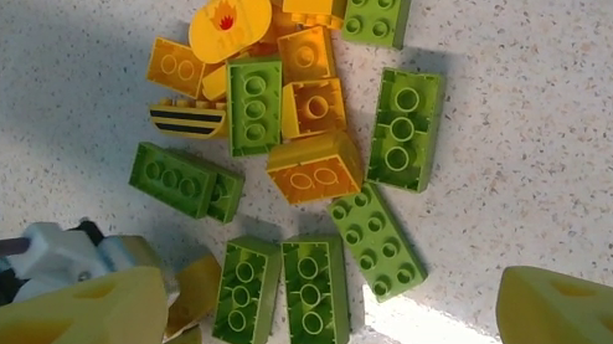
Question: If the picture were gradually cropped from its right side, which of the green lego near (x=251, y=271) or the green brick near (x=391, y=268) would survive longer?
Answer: the green lego

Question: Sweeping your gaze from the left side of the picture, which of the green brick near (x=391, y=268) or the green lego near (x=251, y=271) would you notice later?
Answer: the green brick

